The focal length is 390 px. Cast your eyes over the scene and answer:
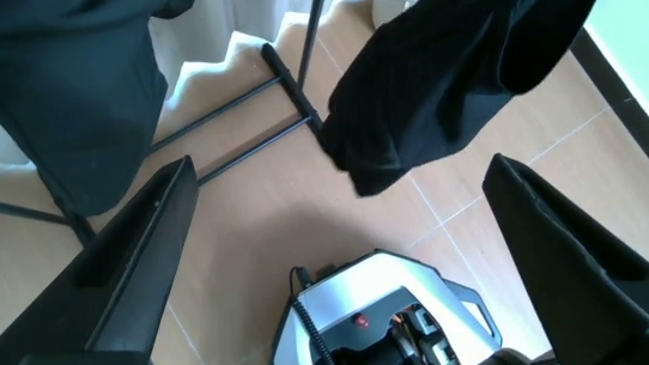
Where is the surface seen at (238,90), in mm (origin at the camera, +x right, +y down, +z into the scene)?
(-282, -303, 1282)

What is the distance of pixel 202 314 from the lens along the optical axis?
1.135 meters

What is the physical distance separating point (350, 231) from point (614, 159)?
3.359 ft

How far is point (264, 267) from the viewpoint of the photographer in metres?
1.189

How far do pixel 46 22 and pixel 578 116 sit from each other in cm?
164.8

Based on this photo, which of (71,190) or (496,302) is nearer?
(71,190)

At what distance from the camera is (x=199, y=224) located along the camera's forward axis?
46.42 inches

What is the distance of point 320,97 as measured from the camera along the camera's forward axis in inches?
51.86

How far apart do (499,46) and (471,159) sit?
112.8 cm

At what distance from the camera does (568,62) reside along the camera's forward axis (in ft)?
4.928

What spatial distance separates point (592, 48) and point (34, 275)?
1.975 metres

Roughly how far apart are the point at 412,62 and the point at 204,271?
97.3 cm

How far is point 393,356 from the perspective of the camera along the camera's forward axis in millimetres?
983

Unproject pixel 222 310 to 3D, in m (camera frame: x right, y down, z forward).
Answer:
(-0.303, 0.378, 1.146)

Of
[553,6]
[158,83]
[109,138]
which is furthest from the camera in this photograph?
[158,83]

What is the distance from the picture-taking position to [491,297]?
4.195 ft

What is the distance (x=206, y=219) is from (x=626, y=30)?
1496 mm

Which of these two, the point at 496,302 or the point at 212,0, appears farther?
the point at 496,302

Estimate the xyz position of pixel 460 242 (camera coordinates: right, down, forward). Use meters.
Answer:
(0.446, 0.197, 1.301)

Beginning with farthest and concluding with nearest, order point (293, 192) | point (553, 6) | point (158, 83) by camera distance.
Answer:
point (293, 192), point (158, 83), point (553, 6)

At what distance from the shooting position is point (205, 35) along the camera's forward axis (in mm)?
1109

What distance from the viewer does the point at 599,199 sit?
1.403m

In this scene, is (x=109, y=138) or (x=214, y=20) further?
(x=214, y=20)
